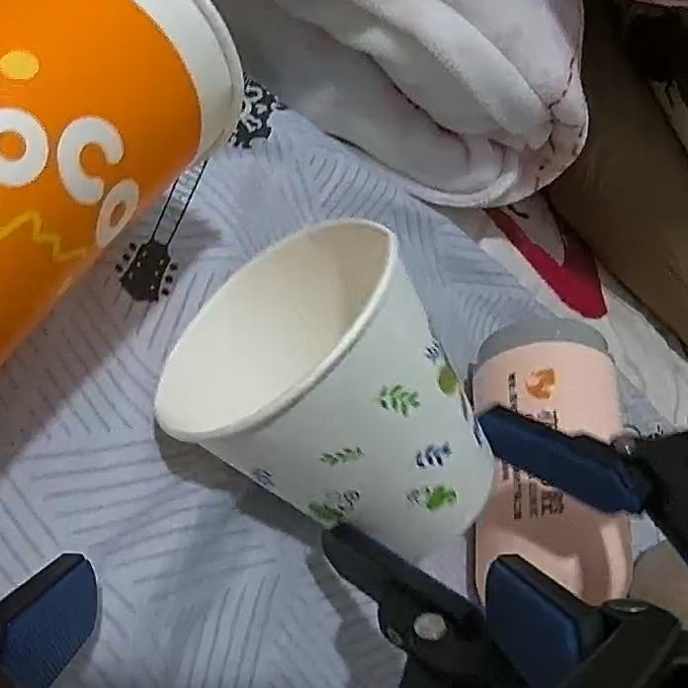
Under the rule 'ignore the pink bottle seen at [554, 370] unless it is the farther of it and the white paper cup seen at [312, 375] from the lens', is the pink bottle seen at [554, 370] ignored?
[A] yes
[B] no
[B]
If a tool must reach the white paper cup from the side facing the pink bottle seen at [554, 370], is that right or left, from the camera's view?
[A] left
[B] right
[B]
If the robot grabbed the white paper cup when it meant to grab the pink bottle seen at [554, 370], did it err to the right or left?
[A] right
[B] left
[B]
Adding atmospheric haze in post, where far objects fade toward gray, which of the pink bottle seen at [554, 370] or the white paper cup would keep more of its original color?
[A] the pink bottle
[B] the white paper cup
[B]
